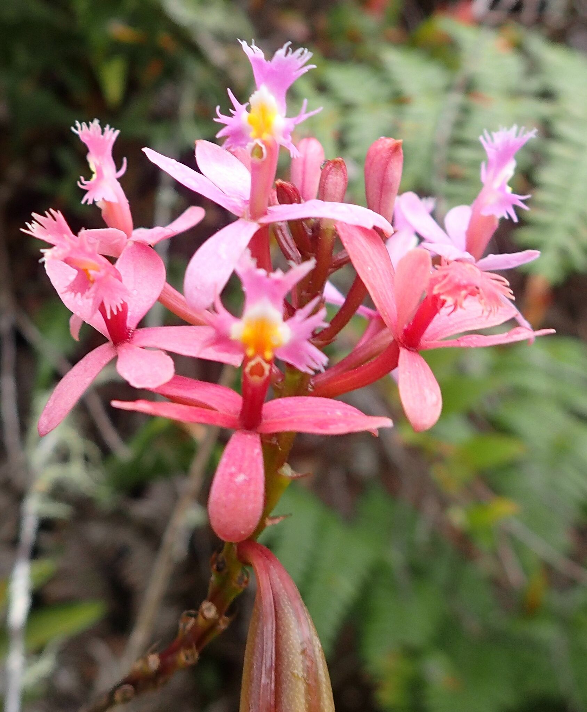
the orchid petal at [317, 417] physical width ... 0.4 centimetres
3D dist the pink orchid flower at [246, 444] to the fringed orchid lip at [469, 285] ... 3.1 centimetres
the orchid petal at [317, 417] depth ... 9.2 centimetres
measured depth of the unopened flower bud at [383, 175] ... 10.7 centimetres
